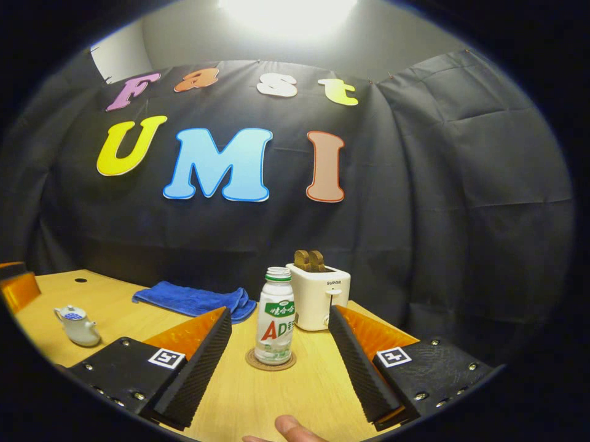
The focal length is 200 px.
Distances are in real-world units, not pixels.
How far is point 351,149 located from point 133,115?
997 mm

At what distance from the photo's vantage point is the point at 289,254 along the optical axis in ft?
2.036

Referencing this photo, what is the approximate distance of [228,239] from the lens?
1.883 feet

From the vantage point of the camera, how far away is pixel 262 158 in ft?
2.023

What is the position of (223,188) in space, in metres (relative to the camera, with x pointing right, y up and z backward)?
(-0.221, 0.116, -0.578)

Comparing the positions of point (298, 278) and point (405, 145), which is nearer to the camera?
point (298, 278)

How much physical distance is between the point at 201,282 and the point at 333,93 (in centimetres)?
107.0

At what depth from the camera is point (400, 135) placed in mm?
721

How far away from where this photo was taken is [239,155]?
597 mm

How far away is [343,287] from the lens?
1.336 ft

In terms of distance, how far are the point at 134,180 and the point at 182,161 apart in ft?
0.672

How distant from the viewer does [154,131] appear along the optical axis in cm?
53.8

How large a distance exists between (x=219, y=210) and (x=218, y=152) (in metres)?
0.226

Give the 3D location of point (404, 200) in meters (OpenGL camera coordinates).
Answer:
(0.420, 0.091, -0.672)

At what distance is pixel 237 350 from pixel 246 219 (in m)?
0.421

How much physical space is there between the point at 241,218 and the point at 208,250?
0.506ft

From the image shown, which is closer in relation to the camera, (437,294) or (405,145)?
(437,294)

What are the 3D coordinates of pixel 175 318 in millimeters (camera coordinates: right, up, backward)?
(-288, -272, -360)

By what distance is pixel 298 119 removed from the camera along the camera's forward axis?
26.75 inches

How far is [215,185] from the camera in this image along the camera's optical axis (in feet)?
1.866

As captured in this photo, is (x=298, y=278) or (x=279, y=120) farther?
(x=279, y=120)
